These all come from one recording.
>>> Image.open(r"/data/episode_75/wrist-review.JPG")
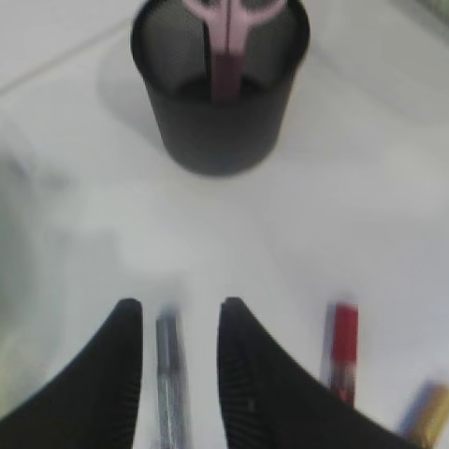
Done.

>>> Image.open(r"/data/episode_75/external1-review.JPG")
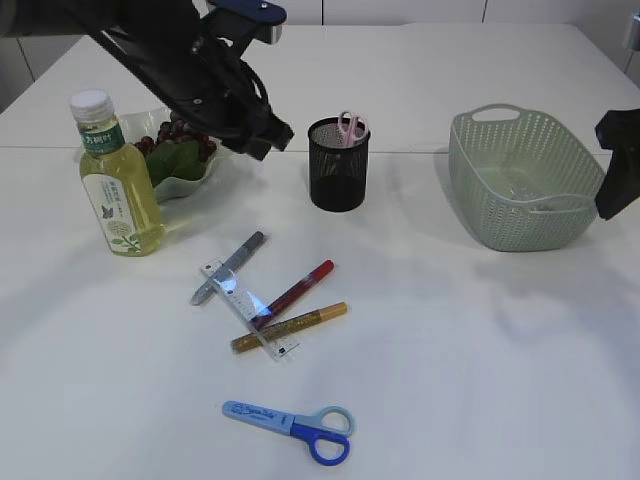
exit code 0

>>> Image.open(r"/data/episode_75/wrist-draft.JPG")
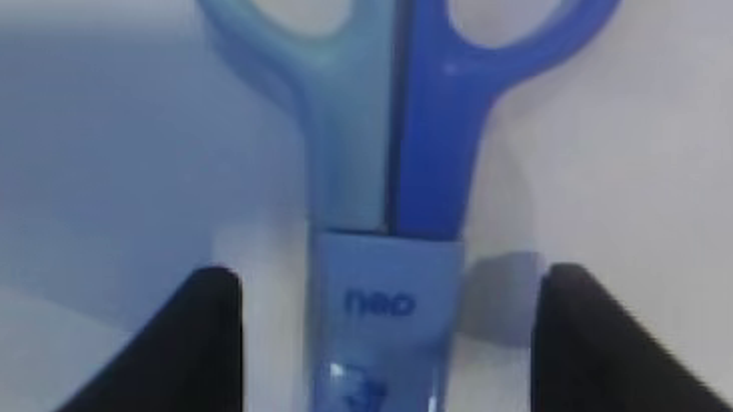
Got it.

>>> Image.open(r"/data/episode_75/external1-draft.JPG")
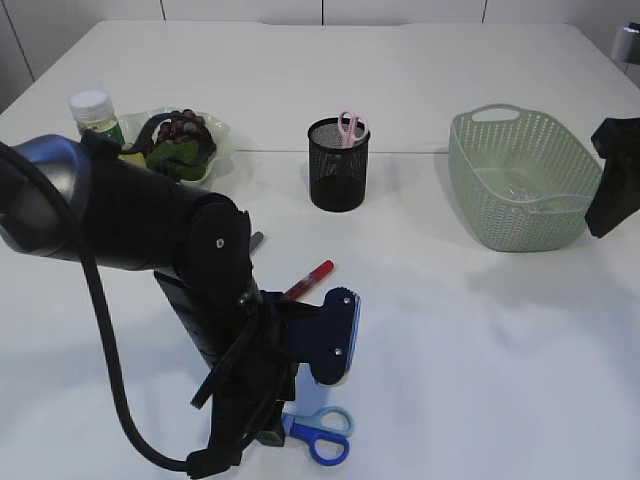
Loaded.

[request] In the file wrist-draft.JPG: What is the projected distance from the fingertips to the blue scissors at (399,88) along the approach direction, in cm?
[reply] 1.4 cm
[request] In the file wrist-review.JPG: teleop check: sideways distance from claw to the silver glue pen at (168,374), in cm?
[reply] 0.5 cm to the left
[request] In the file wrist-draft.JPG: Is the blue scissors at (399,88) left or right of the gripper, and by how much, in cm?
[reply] 0.1 cm to the right
